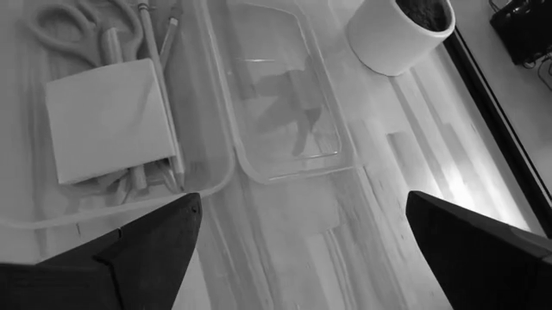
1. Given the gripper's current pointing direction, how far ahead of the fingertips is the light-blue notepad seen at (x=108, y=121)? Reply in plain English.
Close to 8.7 centimetres.
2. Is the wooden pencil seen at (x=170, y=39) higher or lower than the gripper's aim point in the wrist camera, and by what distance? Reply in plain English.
Around 6.7 centimetres up, I think.
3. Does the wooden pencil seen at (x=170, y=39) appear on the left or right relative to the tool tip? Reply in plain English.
Left, judging by the image.
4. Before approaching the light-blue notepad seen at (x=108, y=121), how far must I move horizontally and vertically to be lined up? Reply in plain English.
12.7 centimetres to the left and 1.2 centimetres up to line up with the light-blue notepad seen at (x=108, y=121).
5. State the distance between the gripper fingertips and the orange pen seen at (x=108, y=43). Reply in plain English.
It's 20.6 centimetres.
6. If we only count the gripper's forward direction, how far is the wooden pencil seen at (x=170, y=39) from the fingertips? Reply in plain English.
17.6 centimetres ahead.
